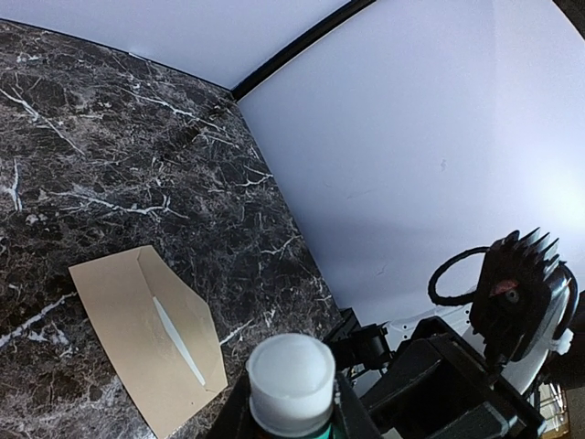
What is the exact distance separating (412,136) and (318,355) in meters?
0.76

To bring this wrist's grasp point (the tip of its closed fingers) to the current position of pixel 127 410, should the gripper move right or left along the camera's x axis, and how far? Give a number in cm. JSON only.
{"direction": "left", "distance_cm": 17.1}

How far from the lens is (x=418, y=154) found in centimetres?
71.4

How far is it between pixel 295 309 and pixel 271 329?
0.10 m

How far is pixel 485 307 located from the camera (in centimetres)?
11.7

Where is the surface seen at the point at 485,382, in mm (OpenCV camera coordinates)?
(103, 83, 123)

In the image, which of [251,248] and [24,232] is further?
[251,248]

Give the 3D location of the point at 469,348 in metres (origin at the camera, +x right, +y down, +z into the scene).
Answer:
(0.106, 0.074, 0.149)

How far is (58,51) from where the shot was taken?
1.265ft

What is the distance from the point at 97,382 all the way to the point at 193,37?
711 mm

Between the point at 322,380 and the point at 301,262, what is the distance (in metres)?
0.67

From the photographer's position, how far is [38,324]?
23.3 cm

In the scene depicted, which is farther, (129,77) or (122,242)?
(129,77)

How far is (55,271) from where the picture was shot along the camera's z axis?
0.28 metres

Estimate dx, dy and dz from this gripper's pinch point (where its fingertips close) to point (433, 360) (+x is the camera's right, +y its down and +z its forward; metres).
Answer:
(0.074, 0.018, 0.046)

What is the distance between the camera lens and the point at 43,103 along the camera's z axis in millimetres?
334

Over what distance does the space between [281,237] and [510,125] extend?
0.62 metres

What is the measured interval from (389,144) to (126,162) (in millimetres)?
604

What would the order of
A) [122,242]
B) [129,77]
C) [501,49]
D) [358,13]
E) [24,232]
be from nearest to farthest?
1. [24,232]
2. [122,242]
3. [129,77]
4. [501,49]
5. [358,13]

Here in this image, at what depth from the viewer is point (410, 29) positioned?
2.235 feet

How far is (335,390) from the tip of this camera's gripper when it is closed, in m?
0.02

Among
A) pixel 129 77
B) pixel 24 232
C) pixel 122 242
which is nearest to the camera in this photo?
pixel 24 232

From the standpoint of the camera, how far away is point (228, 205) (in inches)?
23.64

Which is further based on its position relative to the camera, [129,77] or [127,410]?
[129,77]

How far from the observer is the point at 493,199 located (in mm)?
632

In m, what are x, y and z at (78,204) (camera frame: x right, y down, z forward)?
(-0.259, -0.020, 0.335)

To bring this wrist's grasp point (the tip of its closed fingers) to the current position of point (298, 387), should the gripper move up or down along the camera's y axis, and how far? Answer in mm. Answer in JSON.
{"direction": "up", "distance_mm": 17}
